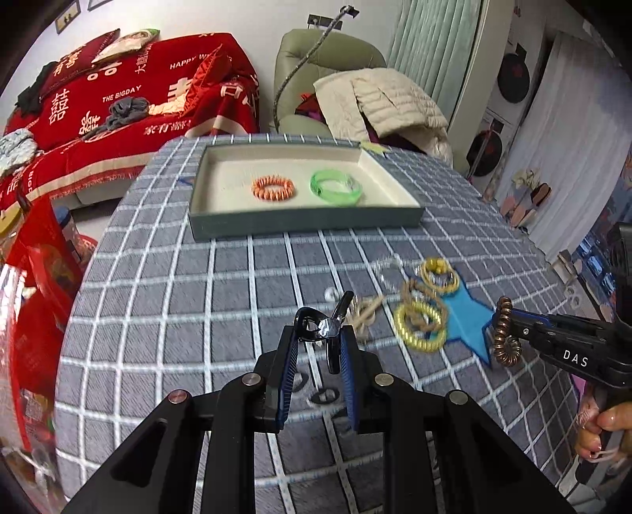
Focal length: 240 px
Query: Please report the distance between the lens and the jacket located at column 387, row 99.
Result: 662 mm.
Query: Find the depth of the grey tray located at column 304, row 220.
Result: 256 mm.
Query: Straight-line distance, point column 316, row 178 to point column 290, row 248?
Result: 146 mm.
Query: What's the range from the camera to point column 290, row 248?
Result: 251 mm.
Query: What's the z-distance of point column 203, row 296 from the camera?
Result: 193 mm.
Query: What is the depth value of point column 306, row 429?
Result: 138 mm.
